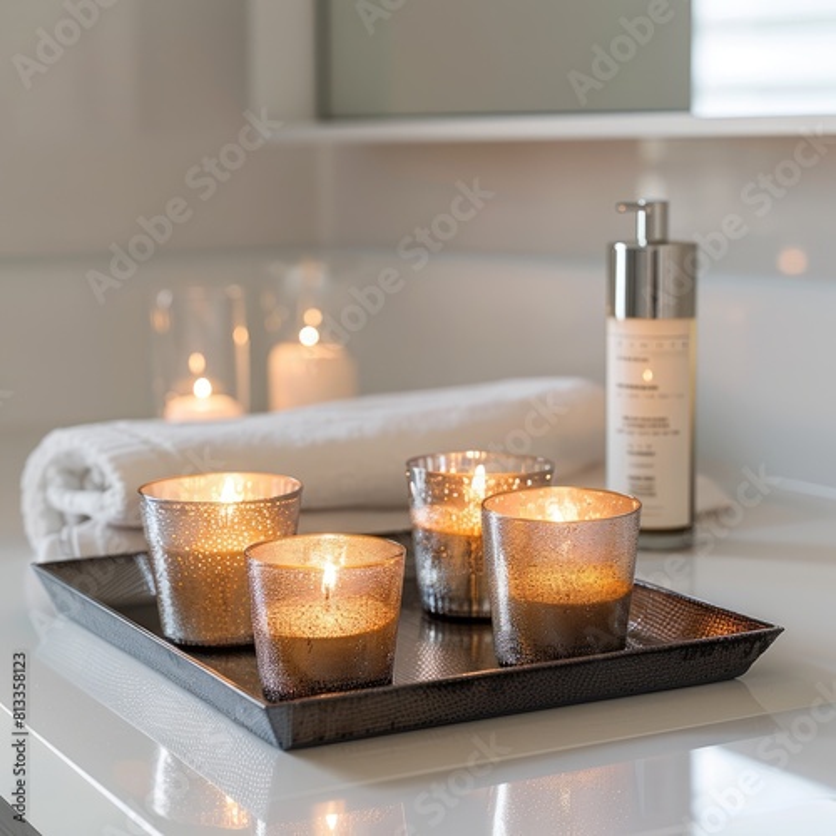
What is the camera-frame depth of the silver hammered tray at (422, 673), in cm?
135.7
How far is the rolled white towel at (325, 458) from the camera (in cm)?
167.8
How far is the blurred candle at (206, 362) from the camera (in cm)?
208.3
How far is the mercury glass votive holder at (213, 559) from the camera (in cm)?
140.2
